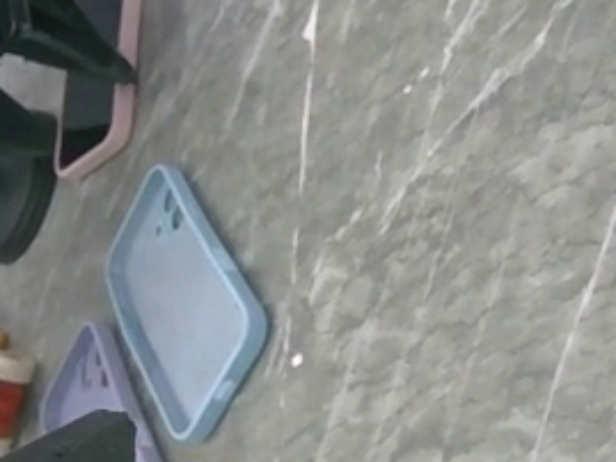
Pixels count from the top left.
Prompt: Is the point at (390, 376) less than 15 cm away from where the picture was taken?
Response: No.

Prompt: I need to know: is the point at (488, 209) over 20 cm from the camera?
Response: Yes.

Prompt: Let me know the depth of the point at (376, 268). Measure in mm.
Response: 395 mm, roughly.

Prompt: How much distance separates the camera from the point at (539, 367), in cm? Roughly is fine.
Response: I'd say 31 cm.

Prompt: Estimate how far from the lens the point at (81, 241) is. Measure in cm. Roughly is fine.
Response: Roughly 63 cm from the viewpoint.

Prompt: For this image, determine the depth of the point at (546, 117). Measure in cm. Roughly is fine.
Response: That's 34 cm.

